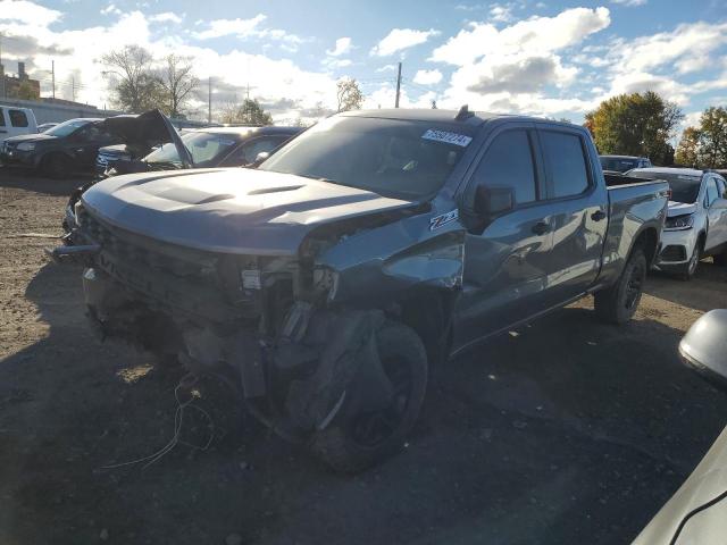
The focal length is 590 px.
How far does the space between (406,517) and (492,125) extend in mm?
2492

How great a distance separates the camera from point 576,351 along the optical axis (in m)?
5.29

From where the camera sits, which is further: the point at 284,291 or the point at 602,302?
the point at 602,302

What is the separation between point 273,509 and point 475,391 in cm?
193

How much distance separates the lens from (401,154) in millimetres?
3807

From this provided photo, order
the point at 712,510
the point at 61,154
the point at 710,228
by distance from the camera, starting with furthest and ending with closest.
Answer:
1. the point at 61,154
2. the point at 710,228
3. the point at 712,510

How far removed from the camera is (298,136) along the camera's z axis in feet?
15.2

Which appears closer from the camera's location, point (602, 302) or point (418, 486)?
point (418, 486)

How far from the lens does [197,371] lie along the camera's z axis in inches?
111

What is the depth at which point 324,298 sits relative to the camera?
270cm

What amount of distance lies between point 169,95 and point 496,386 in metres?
67.4

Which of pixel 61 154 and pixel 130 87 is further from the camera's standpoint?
pixel 130 87

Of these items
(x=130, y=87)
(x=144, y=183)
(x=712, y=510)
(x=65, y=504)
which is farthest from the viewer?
(x=130, y=87)

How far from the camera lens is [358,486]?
2982mm

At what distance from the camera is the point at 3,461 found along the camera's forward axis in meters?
2.95

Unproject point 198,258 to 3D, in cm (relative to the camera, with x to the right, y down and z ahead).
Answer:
(-79, -7, 279)

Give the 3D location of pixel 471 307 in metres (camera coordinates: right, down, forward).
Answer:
(0.67, 0.21, 3.62)

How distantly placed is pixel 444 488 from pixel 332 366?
0.97 m

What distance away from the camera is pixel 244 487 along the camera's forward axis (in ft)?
9.48

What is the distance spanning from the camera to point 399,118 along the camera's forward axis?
417cm

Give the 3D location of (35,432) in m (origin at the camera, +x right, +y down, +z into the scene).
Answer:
(-1.80, 0.88, 3.22)

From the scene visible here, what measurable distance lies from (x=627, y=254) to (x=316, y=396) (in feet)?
13.9

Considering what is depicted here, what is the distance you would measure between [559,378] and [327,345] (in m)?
2.64
